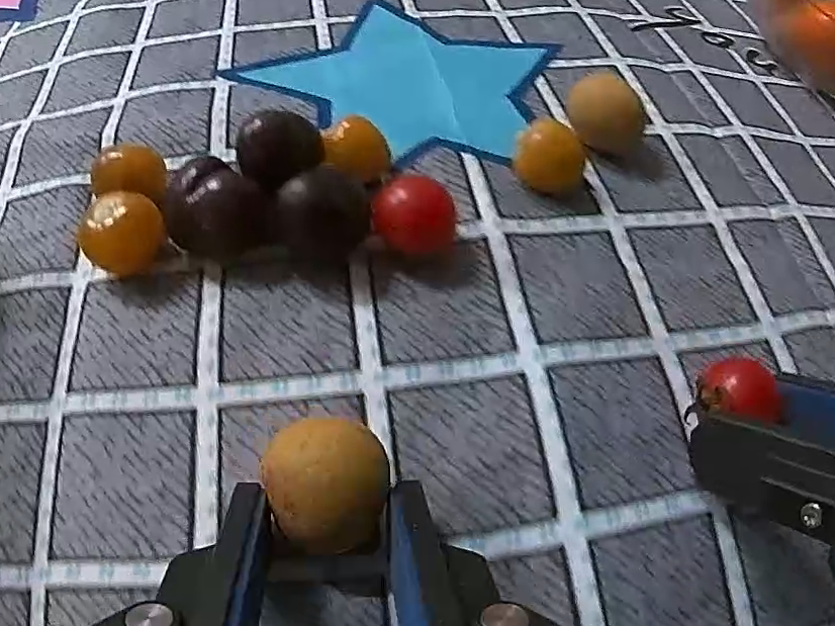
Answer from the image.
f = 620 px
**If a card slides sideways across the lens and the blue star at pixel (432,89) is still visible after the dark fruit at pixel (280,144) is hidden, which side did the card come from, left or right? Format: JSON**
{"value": "left"}

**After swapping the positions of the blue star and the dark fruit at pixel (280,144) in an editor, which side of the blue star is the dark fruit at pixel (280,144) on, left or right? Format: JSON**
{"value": "right"}

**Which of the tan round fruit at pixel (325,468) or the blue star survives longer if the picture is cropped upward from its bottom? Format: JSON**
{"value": "the blue star"}

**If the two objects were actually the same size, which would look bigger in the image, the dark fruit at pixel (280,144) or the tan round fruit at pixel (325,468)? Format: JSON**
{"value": "the tan round fruit"}

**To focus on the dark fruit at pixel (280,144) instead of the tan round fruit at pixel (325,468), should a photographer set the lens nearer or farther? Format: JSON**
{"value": "farther"}

